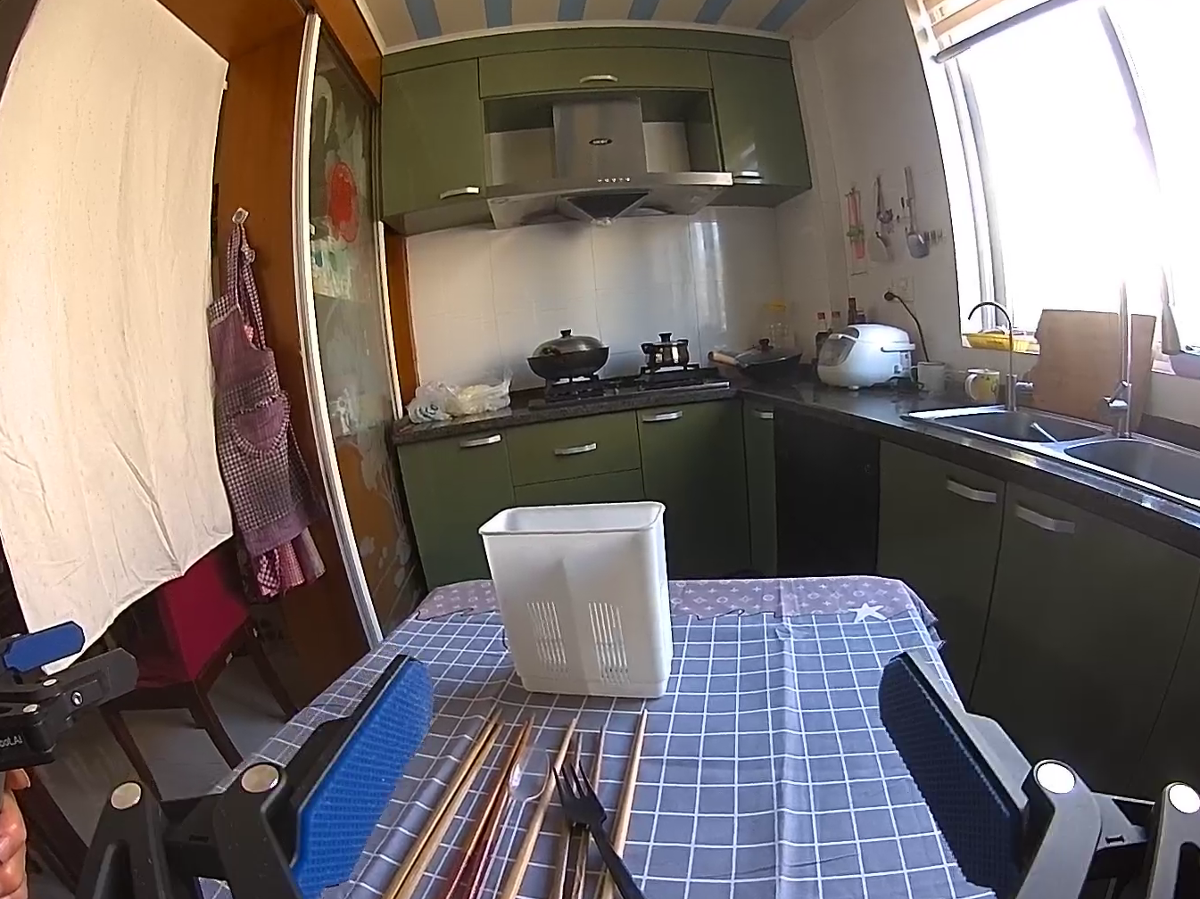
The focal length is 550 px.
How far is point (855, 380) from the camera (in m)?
1.645
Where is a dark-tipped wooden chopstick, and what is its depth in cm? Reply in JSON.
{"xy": [517, 746], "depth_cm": 39.7}
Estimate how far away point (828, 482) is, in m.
1.445
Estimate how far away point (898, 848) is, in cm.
26.3
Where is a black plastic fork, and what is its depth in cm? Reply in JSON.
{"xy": [575, 794], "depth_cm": 34.3}
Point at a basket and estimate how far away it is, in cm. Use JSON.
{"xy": [581, 576], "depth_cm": 41.7}
